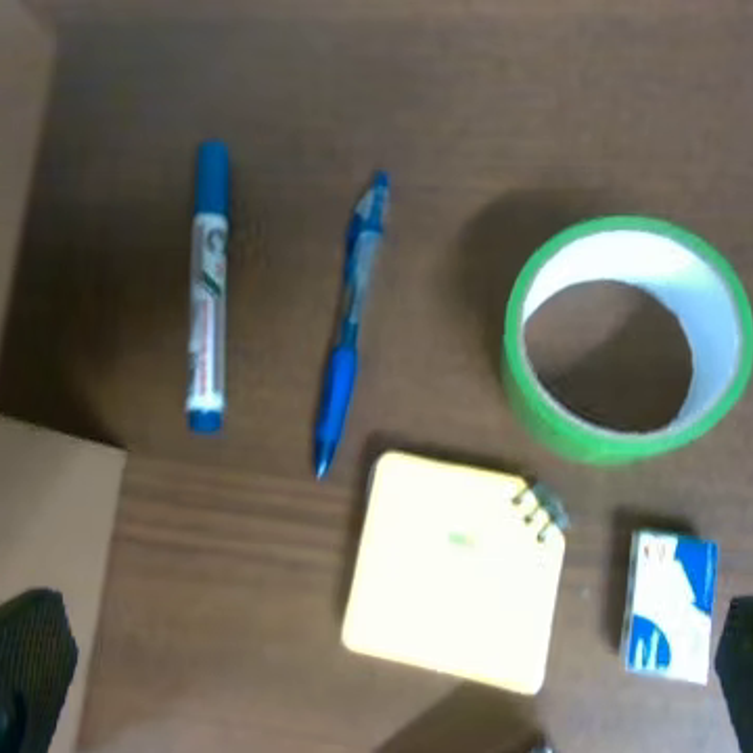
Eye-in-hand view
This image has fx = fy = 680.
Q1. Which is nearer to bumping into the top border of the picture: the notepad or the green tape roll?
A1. the green tape roll

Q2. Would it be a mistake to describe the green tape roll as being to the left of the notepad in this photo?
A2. yes

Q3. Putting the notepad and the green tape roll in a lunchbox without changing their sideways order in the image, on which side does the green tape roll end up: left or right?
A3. right

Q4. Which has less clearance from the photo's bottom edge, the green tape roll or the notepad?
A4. the notepad

